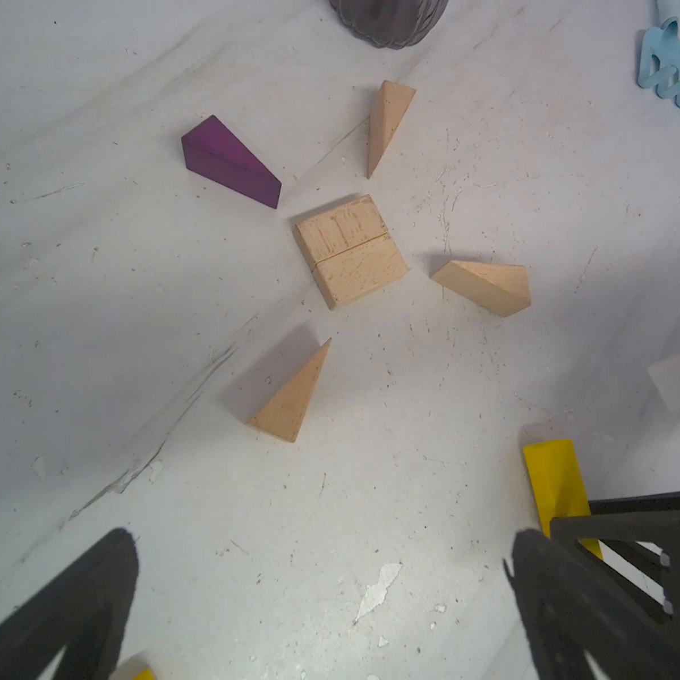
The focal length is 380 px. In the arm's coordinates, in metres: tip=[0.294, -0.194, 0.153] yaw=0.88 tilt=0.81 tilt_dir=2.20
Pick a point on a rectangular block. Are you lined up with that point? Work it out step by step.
Rectangular block: pixel (350, 275)
Going straight down, the gripper lands at: (272, 503)
Error right in the image ≈ 0.043 m
Error up in the image ≈ 0.129 m
Image right, in the arm's axes = (cos(yaw), sin(yaw)) = (cos(0.88), sin(0.88)) = (0.637, 0.771)
Image up, in the arm's axes = (-sin(yaw), cos(yaw)) = (-0.771, 0.637)
Move = error right · image right + error up · image up = 0.043 · (0.637, 0.771) + 0.129 · (-0.771, 0.637) = (-0.072, 0.115) m
Target = tip + move = (0.294, -0.194) + (-0.072, 0.115) = (0.222, -0.079) m
Length of the move = √((-0.072)² + 0.115²) = 0.136 m
Lined up (within 0.02 m)? 0.136 ≥ 0.02, so no
